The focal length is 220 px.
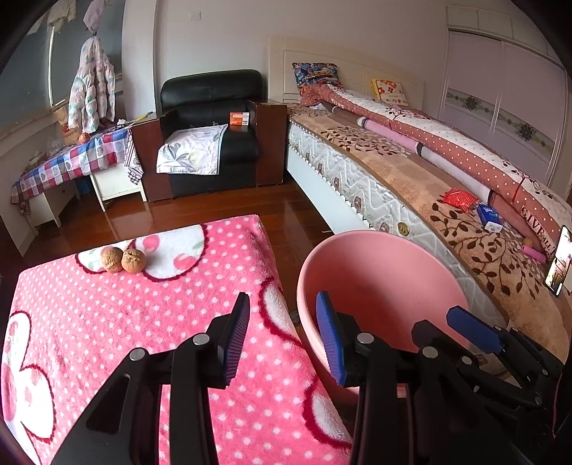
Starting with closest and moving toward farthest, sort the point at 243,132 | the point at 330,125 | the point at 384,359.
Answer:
the point at 384,359 → the point at 330,125 → the point at 243,132

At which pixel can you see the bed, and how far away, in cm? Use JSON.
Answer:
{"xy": [411, 172], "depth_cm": 53.2}

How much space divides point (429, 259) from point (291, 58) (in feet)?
5.826

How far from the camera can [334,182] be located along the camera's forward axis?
2.727 feet

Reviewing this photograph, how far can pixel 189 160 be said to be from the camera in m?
1.073

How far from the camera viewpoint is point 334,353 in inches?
3.05

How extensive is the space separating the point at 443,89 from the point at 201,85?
8.919 ft

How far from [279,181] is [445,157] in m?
1.022

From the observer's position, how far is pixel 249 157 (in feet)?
3.923

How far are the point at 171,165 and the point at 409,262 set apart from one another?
1201 mm

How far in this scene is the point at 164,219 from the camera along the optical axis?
112.8 cm

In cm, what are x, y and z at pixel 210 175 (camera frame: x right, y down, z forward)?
(-42.9, -39.2, 120.4)

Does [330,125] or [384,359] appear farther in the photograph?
[330,125]

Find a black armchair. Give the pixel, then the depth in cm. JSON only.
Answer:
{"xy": [211, 118], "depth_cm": 132.5}

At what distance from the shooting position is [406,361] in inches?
2.55

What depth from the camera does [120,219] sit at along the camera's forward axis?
1.115 metres

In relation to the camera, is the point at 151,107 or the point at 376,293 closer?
the point at 376,293

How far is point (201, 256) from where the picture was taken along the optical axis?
27.9 centimetres

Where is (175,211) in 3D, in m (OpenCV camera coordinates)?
(-0.633, -0.184, 1.178)
